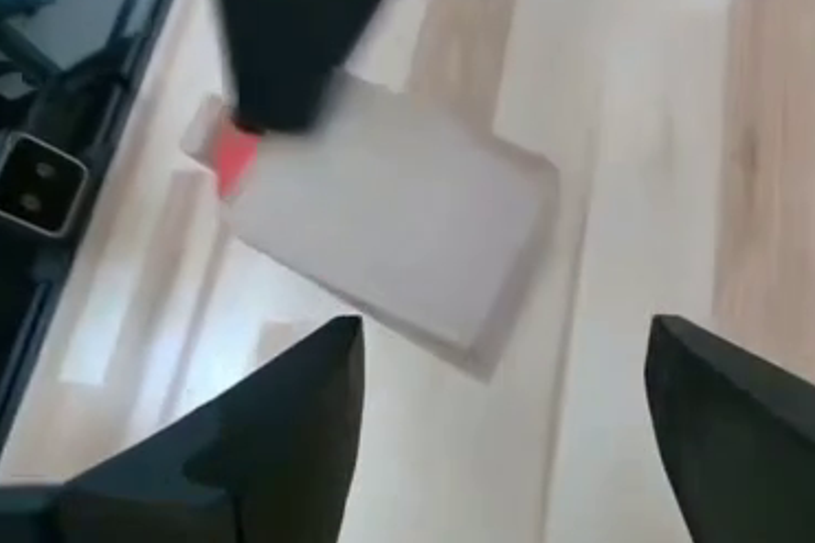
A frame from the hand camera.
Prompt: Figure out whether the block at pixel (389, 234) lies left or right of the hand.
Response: The answer is left.

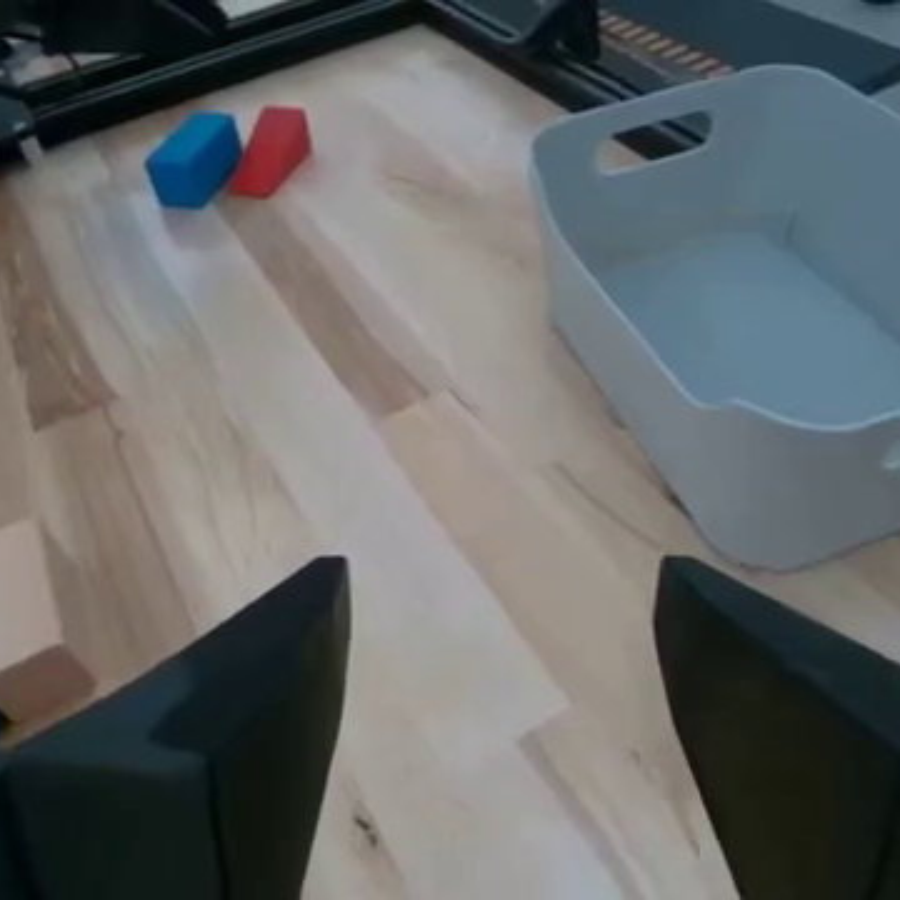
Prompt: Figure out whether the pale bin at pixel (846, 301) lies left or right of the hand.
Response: The answer is right.

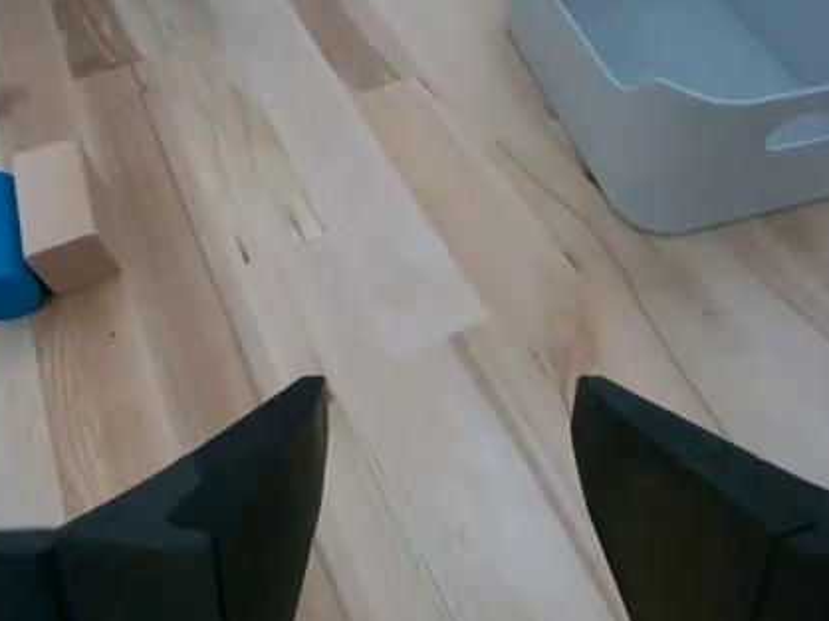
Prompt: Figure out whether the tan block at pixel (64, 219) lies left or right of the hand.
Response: The answer is left.

